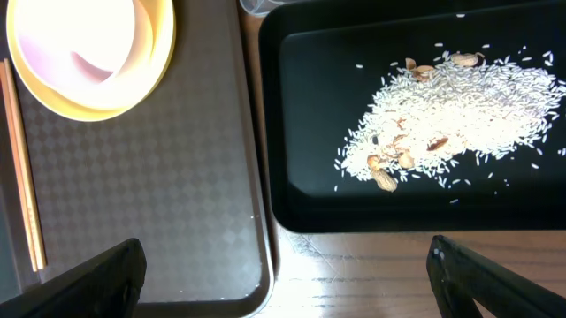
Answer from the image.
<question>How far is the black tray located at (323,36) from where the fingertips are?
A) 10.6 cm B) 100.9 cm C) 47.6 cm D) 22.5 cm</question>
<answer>D)</answer>
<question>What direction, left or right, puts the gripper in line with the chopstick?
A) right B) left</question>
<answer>B)</answer>
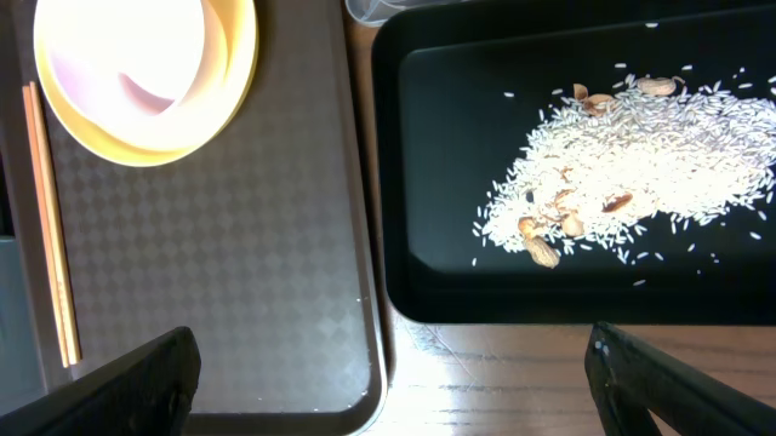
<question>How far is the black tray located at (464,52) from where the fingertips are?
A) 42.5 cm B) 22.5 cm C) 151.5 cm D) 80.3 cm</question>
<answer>B)</answer>
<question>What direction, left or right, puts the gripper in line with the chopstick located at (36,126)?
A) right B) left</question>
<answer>B)</answer>
